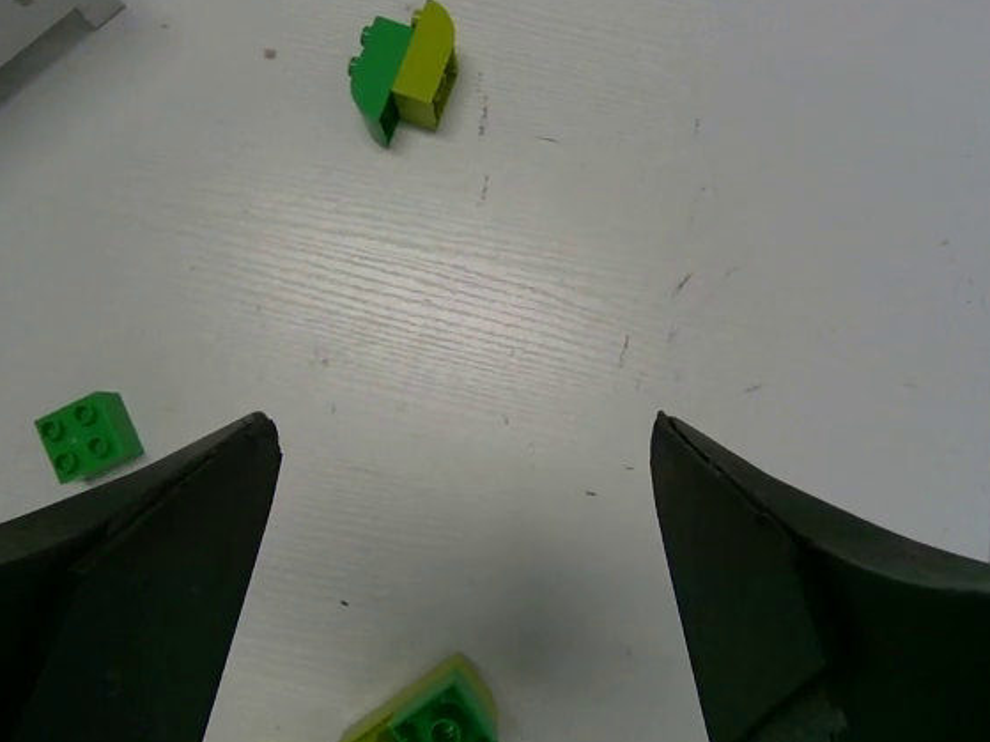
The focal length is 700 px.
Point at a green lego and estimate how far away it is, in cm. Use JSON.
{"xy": [89, 436], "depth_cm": 30.8}
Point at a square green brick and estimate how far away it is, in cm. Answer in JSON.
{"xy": [447, 732], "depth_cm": 28.1}
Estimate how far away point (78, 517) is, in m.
0.09
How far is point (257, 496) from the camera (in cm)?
13.9
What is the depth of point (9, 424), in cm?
32.7
